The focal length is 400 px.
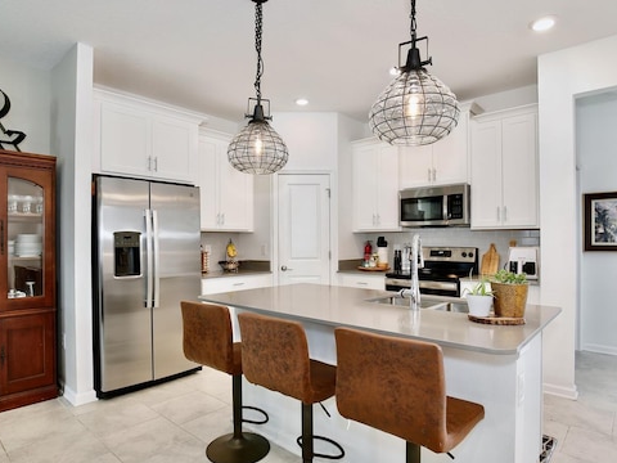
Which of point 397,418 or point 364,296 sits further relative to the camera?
point 364,296

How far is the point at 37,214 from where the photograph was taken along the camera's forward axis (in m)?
3.17

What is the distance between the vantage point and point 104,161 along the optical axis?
3450 millimetres

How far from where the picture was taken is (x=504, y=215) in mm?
3867

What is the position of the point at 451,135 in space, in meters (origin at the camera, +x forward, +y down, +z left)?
(4.22, -1.00, -1.48)

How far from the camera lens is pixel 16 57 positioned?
330 centimetres

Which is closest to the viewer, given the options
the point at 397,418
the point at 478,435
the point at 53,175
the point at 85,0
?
the point at 397,418

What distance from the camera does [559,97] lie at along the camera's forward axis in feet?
10.9

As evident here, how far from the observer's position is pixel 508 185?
3851 millimetres

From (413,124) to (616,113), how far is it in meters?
3.78

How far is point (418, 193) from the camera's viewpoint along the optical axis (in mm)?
4461

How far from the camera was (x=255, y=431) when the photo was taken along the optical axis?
2683 mm

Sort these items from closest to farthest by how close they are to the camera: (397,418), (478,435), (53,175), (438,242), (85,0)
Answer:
(397,418), (478,435), (85,0), (53,175), (438,242)

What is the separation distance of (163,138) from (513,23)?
3069mm

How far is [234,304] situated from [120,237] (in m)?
1.50

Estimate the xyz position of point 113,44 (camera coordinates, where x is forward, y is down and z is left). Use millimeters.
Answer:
(3089, -1450, 1513)

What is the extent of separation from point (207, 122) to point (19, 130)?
2017 mm

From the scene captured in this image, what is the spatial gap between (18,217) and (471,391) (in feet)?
11.0

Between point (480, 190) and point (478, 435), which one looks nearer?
point (478, 435)

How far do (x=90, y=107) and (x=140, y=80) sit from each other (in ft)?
2.63

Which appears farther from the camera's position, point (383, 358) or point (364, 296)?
point (364, 296)

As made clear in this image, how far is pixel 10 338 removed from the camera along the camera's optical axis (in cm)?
300

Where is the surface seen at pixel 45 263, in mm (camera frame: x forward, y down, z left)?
(3173, 252, 2108)
